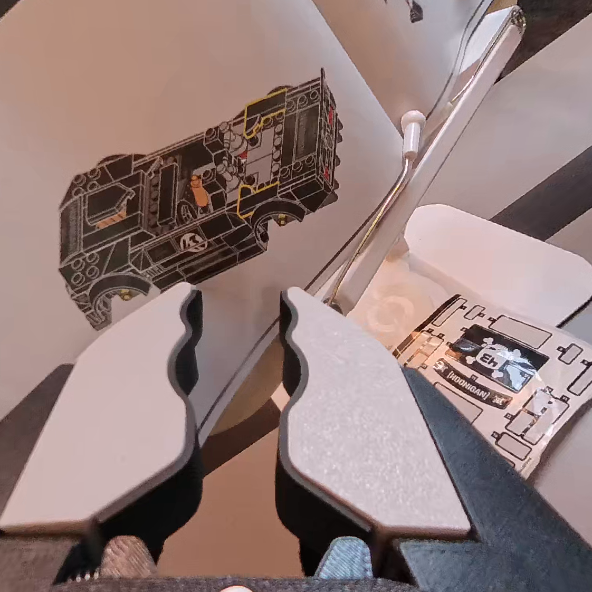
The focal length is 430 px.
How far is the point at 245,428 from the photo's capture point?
1.115 feet

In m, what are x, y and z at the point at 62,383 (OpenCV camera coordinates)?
(-0.048, 0.019, 0.081)

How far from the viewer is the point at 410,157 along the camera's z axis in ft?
0.625

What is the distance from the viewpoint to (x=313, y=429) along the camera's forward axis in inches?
3.05

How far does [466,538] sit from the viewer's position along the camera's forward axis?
0.063 meters

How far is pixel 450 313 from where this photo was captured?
0.319m

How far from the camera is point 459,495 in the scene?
69 mm

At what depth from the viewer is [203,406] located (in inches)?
5.45

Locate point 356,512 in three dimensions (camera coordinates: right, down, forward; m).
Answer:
(0.009, 0.033, 0.064)

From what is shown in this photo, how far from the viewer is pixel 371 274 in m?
0.180

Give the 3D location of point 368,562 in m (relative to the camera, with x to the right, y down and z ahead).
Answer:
(0.009, 0.037, 0.057)

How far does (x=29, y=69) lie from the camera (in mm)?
112
